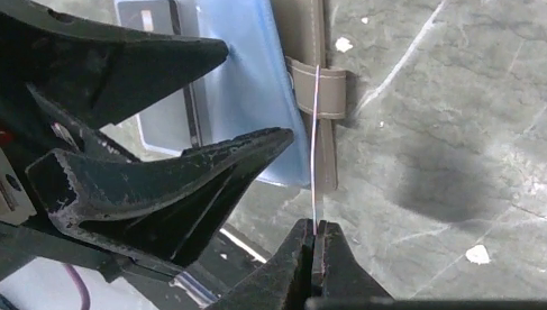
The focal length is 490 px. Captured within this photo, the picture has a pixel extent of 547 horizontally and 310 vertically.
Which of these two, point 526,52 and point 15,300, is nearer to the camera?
point 526,52

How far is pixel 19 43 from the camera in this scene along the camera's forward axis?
186mm

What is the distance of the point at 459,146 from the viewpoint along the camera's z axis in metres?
0.19

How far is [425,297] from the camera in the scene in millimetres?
219

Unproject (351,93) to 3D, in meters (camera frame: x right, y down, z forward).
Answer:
(0.035, -0.027, 0.217)

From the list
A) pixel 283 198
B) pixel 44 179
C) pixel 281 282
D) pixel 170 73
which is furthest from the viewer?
pixel 283 198

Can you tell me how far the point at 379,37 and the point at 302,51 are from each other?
4.0 centimetres

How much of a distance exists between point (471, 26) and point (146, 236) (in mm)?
141

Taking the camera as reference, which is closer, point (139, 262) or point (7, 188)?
point (7, 188)

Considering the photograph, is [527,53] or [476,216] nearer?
[527,53]

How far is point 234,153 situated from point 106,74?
0.07 m

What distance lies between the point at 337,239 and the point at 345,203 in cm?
11.6

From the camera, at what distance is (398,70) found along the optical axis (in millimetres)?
196

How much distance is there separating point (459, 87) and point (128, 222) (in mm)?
130

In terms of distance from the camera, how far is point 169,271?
210 mm

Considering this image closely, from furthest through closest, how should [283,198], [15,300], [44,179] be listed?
[15,300]
[283,198]
[44,179]

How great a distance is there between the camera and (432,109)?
19.0 centimetres

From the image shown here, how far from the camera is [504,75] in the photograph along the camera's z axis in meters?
0.17

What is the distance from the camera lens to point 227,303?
0.281 ft

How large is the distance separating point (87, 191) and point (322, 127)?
0.12 metres

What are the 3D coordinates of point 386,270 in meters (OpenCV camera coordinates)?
(0.056, 0.056, 0.231)

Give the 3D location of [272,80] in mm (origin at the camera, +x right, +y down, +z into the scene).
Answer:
(0, -35, 236)

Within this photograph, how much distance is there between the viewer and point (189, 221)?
20.4 centimetres
